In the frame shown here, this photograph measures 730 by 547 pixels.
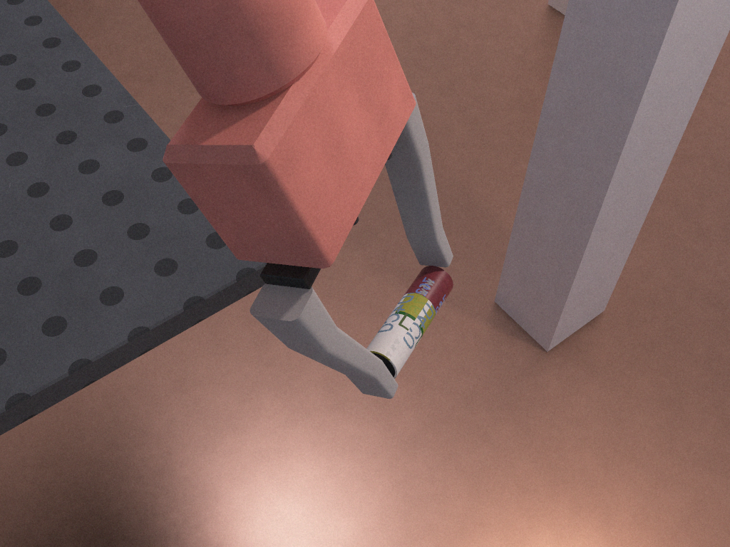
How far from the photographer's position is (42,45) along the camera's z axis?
87.6cm

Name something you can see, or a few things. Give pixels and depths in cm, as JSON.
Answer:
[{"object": "battery", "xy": [411, 318], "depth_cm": 36.1}]

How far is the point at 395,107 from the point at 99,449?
144.2 cm

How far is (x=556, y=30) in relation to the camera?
2.441 metres

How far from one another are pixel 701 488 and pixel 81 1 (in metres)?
2.263

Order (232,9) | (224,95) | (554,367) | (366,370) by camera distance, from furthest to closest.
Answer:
1. (554,367)
2. (366,370)
3. (224,95)
4. (232,9)

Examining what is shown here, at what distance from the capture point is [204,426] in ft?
5.245

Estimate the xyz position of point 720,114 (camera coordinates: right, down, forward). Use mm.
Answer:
(1008, -452, 2207)

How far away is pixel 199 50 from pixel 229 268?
0.461 metres

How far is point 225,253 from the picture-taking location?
69.5 cm

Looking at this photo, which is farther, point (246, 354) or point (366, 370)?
point (246, 354)

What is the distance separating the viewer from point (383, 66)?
288 mm

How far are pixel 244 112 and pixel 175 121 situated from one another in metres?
2.010

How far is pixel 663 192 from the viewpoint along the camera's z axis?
6.619 feet

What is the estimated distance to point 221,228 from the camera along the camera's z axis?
0.909 ft

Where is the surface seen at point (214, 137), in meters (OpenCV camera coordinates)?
(-0.048, -0.043, 0.247)

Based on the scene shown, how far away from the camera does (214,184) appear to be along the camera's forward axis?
254mm

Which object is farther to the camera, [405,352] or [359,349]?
[405,352]
